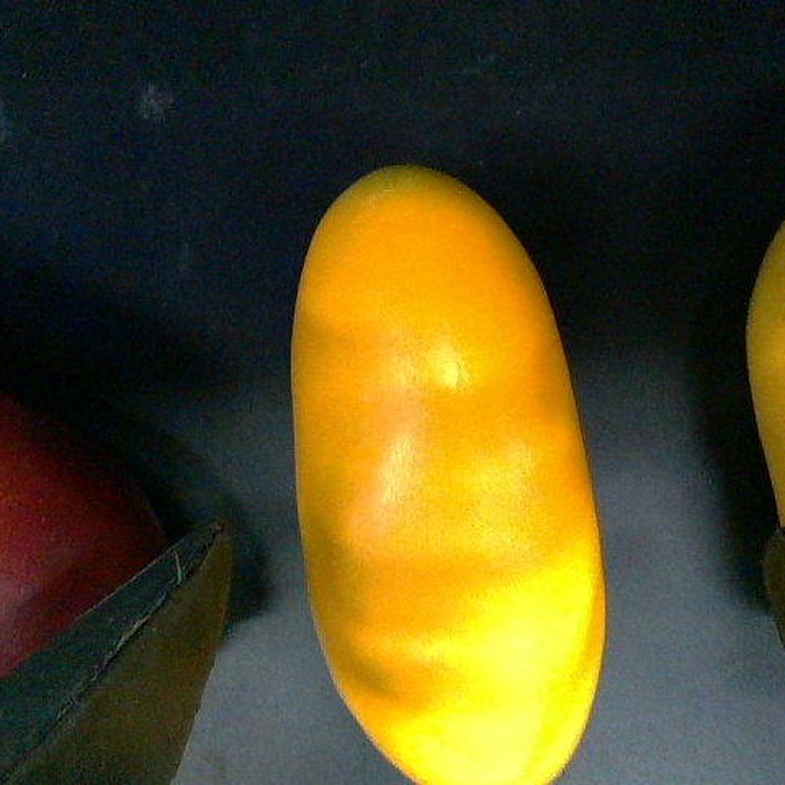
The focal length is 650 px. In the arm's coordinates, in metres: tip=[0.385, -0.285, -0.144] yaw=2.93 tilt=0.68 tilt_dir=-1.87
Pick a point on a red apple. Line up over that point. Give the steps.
Red apple: pixel (0, 538)
Where the gripper would land: (488, 544)
Gap right in the picture ≈ -0.081 m
Gap up in the picture ≈ -0.002 m
Picture right, in the arm's axes = (cos(yaw), sin(yaw)) = (cos(2.93), sin(2.93)) = (-0.978, 0.210)
Picture up, in the arm's axes = (-sin(yaw), cos(yaw)) = (-0.210, -0.978)
Move = gap right × picture right + gap up × picture up = -0.081 × (-0.978, 0.210) + (-0.002) × (-0.210, -0.978) = (0.080, -0.015) m
Goal = tip + move = (0.385, -0.285) + (0.080, -0.015) = (0.465, -0.300) m
Distance to move = √(0.080² + (-0.015)²) = 0.081 m
Lined up before the move (within 0.02 m)? 0.081 ≥ 0.02, so no
